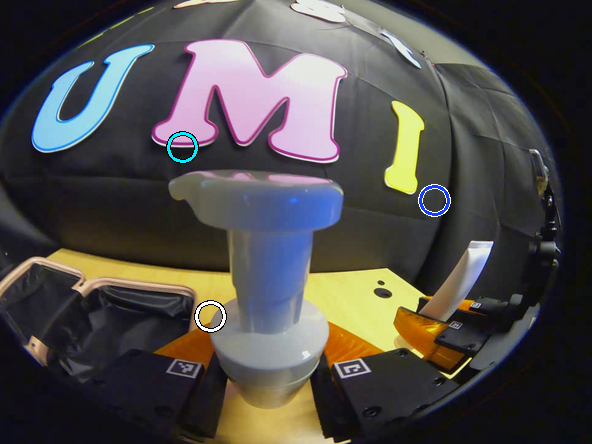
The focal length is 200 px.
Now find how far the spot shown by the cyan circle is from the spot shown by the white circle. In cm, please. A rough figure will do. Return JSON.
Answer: {"answer_cm": 36}
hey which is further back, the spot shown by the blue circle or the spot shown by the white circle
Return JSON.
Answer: {"answer": "spot shown by the blue circle"}
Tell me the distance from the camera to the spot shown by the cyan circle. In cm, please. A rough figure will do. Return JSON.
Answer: {"answer_cm": 28}
